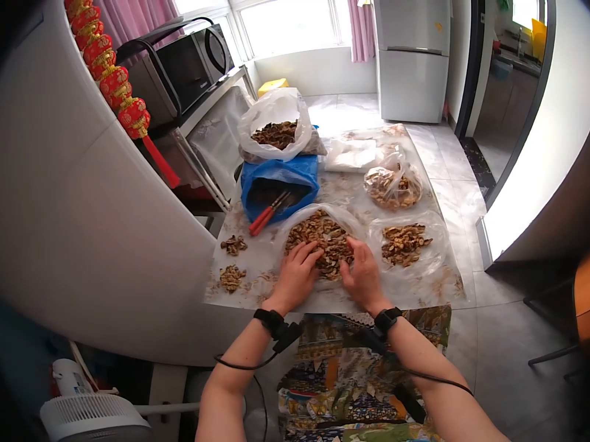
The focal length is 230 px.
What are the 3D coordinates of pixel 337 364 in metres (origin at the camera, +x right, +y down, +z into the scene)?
(0.093, 0.337, 0.448)

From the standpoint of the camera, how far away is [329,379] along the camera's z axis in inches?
16.82

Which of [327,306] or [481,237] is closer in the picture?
[327,306]

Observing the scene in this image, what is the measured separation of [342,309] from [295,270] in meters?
0.134

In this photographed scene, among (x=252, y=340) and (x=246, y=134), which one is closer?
(x=252, y=340)

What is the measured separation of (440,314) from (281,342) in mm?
386

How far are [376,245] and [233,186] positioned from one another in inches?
24.06

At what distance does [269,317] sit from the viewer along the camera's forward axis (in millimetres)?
374

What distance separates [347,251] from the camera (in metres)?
0.507

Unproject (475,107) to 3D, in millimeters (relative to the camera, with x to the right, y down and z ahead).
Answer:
(1319, -855, 1112)

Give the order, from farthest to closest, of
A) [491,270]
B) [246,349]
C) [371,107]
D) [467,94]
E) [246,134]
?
[371,107], [467,94], [491,270], [246,134], [246,349]

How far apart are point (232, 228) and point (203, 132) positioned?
367 mm

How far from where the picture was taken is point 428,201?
20.95 inches

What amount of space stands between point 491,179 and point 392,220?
4.446 ft

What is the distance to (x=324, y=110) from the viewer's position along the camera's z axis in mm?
1897

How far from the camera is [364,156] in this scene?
0.620 meters

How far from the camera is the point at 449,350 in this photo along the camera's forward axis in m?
0.680

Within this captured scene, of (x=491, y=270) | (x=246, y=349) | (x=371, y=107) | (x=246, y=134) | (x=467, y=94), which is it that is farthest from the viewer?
(x=371, y=107)

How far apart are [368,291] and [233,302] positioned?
311 mm

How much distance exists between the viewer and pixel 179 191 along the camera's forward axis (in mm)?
1186

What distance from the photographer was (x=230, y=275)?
537 millimetres

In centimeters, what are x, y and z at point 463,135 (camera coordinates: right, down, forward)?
(132.1, -68.5, 133.6)

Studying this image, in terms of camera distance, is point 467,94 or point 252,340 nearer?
point 252,340
